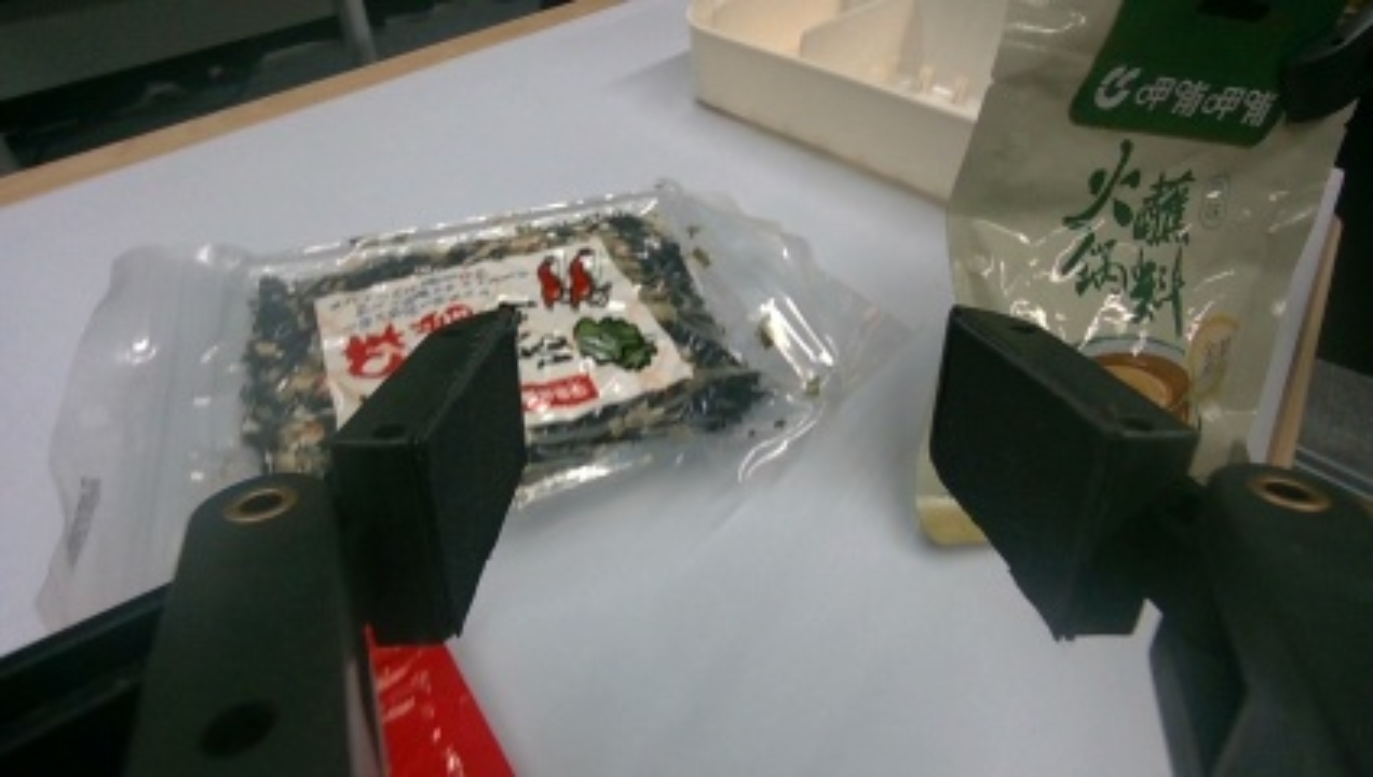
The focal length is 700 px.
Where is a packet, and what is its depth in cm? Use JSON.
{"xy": [1141, 186], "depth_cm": 21.7}
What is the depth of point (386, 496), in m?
0.07
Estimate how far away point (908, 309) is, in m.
0.32
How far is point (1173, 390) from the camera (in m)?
0.23
